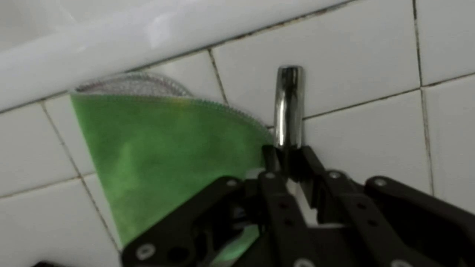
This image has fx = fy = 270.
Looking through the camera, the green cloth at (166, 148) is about 16.1 cm away.
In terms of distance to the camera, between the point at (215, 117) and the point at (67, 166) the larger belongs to the point at (67, 166).
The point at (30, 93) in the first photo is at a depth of 16.6 cm.
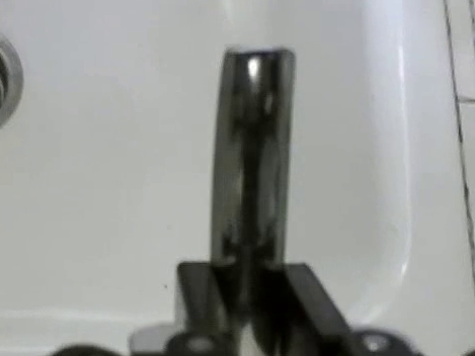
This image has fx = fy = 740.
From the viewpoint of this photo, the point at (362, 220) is 43.3 cm away.
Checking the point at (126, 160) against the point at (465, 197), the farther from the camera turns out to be the point at (126, 160).
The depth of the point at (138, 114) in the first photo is 15.6 cm.
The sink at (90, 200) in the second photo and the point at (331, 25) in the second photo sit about 22.2 cm from each other.
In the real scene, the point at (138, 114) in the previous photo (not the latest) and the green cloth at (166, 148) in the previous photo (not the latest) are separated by 2.5 cm, point to point.
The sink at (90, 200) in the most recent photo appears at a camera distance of 58.0 cm.
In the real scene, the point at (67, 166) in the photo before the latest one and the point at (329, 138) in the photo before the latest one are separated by 17.2 cm, point to point.
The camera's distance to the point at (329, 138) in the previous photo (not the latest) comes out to 16.7 cm.
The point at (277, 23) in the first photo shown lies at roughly 14.8 cm from the camera.
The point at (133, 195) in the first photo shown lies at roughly 16.3 cm from the camera.
